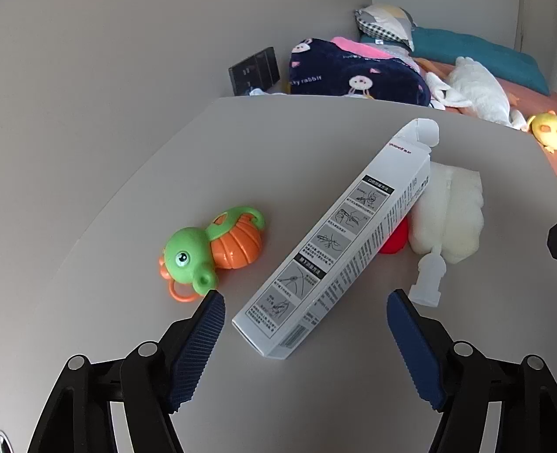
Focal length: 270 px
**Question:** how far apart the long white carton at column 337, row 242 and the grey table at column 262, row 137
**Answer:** 19.6cm

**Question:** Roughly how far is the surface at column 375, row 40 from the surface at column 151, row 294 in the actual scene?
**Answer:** 183.1cm

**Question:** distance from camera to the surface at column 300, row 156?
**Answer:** 25.0cm

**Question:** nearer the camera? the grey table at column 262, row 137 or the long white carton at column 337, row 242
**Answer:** The long white carton

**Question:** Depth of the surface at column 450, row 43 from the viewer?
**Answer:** 116.1cm

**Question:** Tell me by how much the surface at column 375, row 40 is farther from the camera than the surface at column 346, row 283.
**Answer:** 120.9cm

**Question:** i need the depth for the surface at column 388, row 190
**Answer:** 13.0cm

